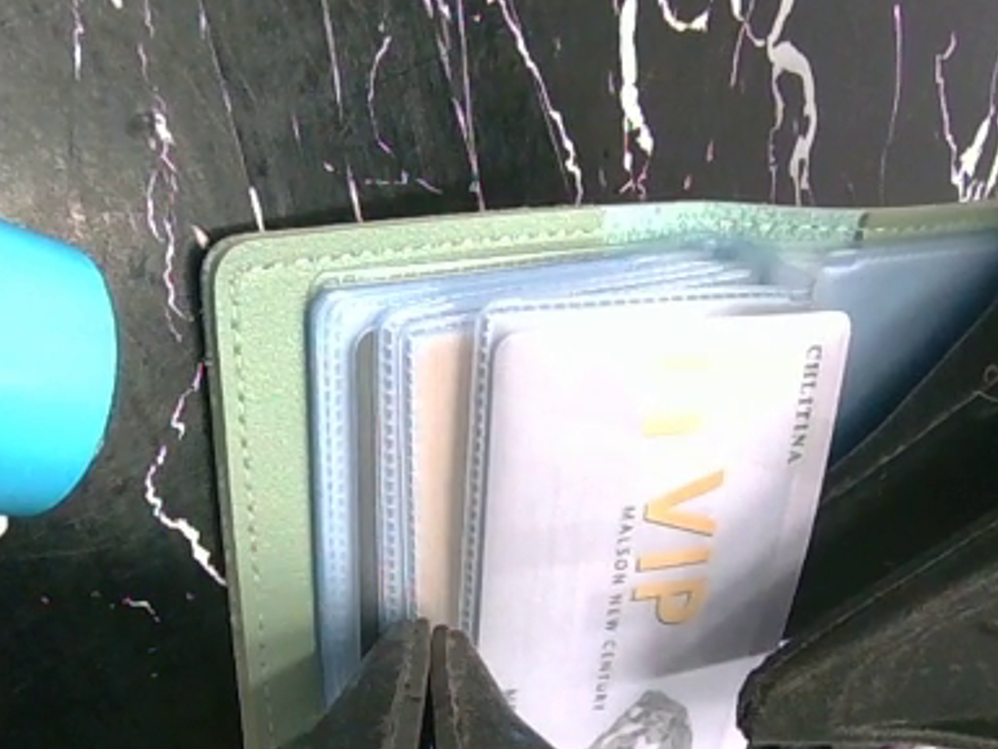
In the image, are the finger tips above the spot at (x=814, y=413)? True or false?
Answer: False
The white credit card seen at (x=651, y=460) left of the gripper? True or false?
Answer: False
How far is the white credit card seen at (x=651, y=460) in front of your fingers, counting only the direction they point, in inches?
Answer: 0.7 inches
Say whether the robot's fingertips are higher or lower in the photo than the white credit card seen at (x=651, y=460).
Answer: Lower
